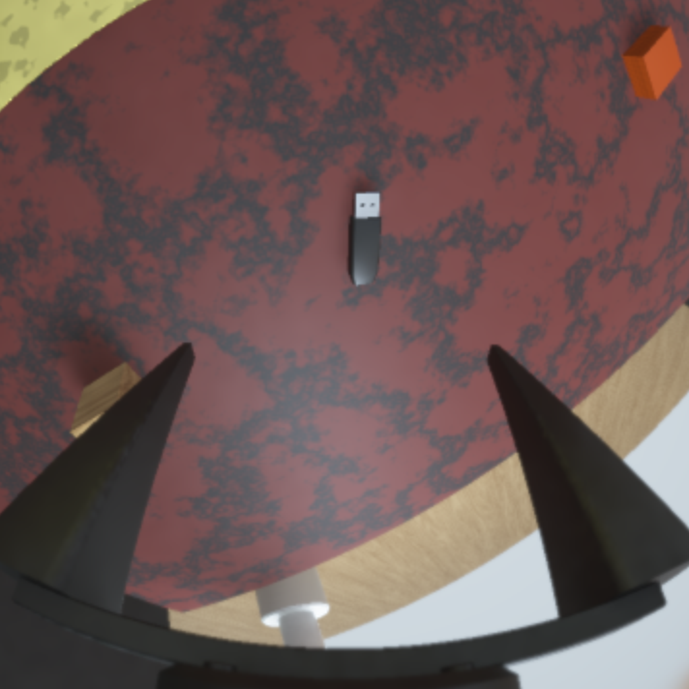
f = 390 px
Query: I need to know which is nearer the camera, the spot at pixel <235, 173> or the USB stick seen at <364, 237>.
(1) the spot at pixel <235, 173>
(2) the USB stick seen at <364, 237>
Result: 1
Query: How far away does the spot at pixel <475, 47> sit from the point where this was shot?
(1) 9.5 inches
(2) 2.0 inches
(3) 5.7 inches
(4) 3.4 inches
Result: 3
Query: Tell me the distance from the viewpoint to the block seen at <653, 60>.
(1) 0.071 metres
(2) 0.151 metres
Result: 2
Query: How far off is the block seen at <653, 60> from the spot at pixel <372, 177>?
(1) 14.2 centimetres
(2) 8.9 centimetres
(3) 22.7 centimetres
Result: 3
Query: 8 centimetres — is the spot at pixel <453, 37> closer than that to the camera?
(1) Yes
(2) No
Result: 2
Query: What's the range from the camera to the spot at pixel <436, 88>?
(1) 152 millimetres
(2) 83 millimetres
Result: 1
